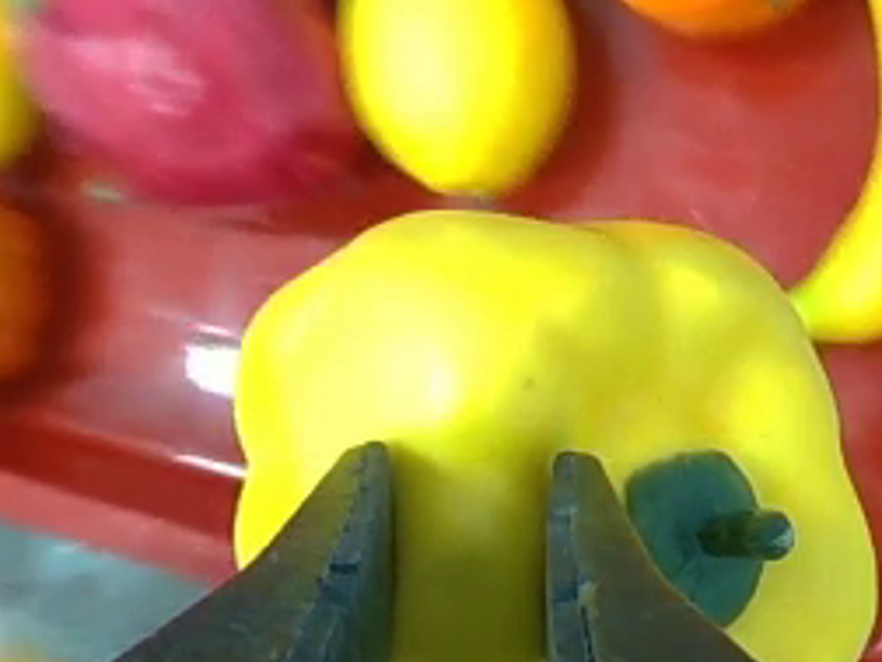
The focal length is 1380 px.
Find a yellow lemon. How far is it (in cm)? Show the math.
Location: (449, 5)
Opposite edges: (344, 49), (572, 49)
Size in pixels = 572 − 344 = 228 px
Physical size ≈ 6.8 cm
Distance = focal length × physical size / size in pixels = 1380 × 6.8 / 228 = 41.2 cm
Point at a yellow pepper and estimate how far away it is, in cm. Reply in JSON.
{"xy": [481, 341], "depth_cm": 14.8}
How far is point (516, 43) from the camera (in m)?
0.398
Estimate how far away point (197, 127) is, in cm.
39.8
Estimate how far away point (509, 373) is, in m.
0.147
